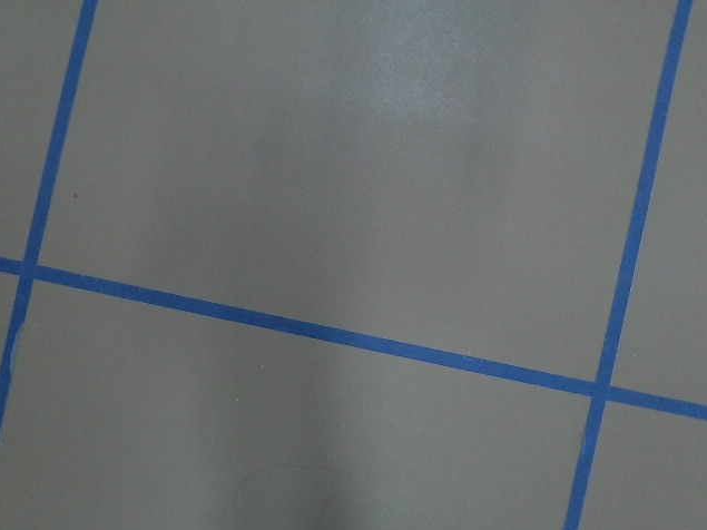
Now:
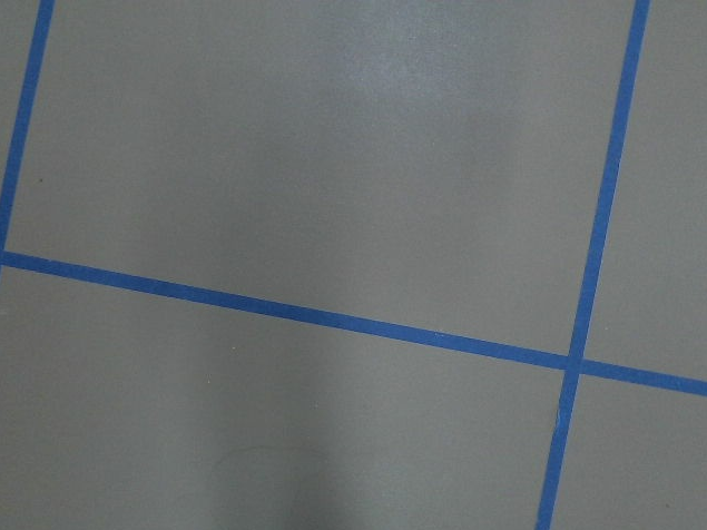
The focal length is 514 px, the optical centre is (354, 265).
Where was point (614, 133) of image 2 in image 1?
[645, 158]
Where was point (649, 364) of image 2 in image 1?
[677, 392]
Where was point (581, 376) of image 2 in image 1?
[608, 403]
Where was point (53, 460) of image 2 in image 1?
[80, 472]
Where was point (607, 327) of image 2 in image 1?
[635, 354]
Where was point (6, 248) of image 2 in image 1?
[39, 263]
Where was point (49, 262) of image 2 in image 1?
[80, 276]
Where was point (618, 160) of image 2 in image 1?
[649, 186]
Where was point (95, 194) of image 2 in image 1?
[126, 210]
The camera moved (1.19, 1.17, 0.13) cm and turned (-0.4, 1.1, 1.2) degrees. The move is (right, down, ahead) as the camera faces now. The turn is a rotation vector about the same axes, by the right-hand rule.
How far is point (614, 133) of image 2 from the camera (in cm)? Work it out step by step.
Same point in image 1: (645, 158)
Lens distortion: small
Corrected for the turn = (645, 158) rotated by (0.4, -1.1, -1.2) degrees = (630, 149)
Parallax in x = 630 - 614 = 16 px
Pixels from centre = 630 - 354 = 276 px
Depth = (focal length * move right - pixels from centre * move ahead) / parallax = (514 * 1.19 - 276 * 0.13) / 16 = (611.66 - 35.88) / 16 = 575.78 / 16 = 36.0 cm
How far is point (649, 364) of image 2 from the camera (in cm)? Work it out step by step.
Same point in image 1: (677, 392)
Lens distortion: small
Corrected for the turn = (677, 392) rotated by (0.4, -1.1, -1.2) degrees = (665, 380)
Parallax in x = 665 - 649 = 16 px
Pixels from centre = 665 - 354 = 311 px
Depth = (focal length * move right - pixels from centre * move ahead) / parallax = (514 * 1.19 - 311 * 0.13) / 16 = (611.66 - 40.43) / 16 = 571.23 / 16 = 35.7 cm
